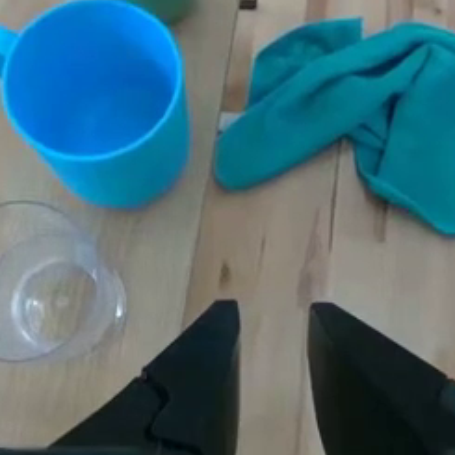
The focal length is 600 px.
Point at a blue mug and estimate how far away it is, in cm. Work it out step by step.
Pixel: (93, 93)
Opposite edges: (67, 1), (119, 207)
Apparent span = sqrt((119 - 67)^2 + (207 - 1)^2) = 212 px
Physical span ≈ 11.3 cm
Distance from the camera = focal length * physical span / apparent span = 600 * 11.3 / 212 = 32.0 cm
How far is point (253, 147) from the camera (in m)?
0.523
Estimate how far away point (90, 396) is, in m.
0.359
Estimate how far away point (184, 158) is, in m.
0.352
